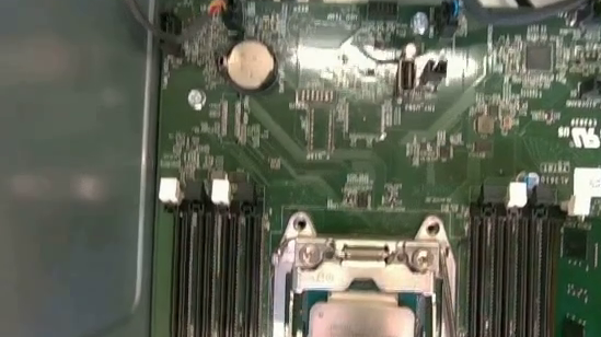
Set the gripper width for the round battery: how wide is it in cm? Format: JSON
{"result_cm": 2.1}
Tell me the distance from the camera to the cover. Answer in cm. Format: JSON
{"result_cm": 17.4}
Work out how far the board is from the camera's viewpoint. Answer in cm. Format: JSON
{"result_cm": 18.5}
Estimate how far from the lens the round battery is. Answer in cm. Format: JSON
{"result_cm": 18.0}
